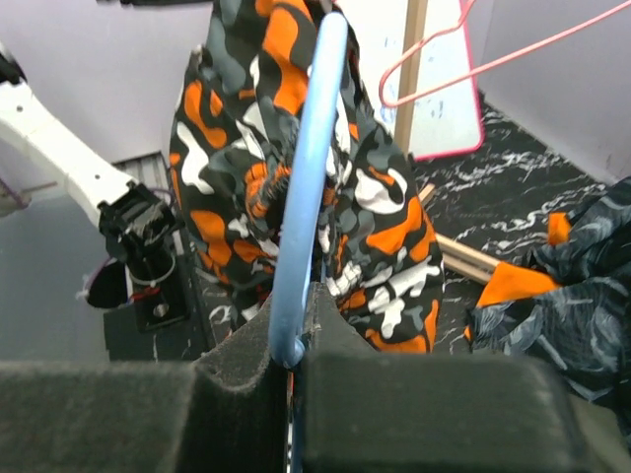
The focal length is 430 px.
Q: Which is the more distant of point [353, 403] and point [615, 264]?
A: I think point [615, 264].
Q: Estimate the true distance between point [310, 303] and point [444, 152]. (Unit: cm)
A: My estimate is 69.5cm.
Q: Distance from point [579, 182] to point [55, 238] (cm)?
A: approx 90.5cm
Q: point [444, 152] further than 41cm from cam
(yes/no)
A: yes
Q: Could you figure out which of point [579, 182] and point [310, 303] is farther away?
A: Point [579, 182] is deeper.
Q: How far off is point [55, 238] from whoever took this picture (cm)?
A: The camera is 70.9cm from point [55, 238].
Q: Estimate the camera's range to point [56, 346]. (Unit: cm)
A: It's roughly 56.4cm from the lens.
